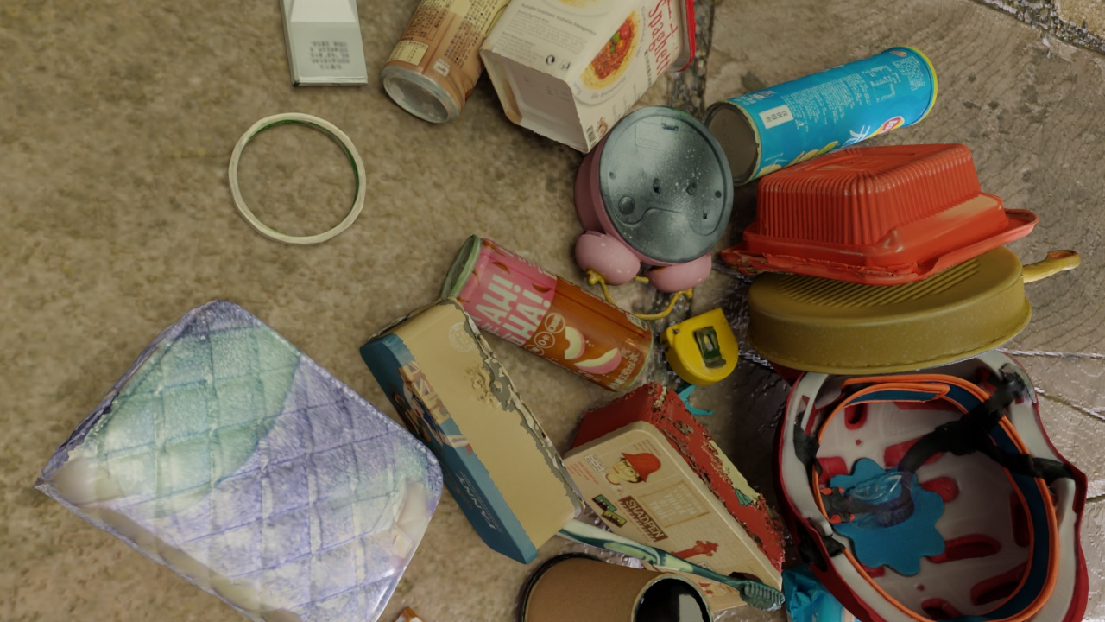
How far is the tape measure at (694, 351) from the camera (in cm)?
62.6
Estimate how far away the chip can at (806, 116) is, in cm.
67.0
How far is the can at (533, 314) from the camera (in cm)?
55.6
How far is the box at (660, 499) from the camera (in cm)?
57.7
